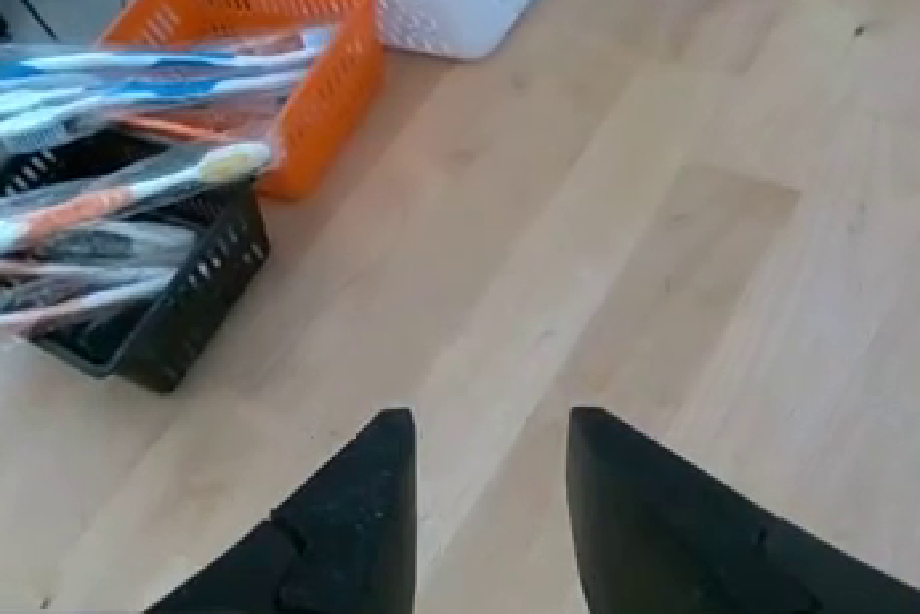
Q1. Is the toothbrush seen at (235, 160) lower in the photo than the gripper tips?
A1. no

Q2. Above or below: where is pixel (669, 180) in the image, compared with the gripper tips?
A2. above

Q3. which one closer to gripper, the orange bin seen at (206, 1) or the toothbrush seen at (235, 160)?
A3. the toothbrush

